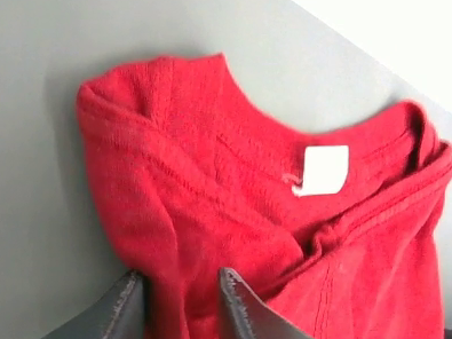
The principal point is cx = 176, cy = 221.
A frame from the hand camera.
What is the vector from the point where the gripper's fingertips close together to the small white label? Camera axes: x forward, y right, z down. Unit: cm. (4.2, 6.3, -4.4)
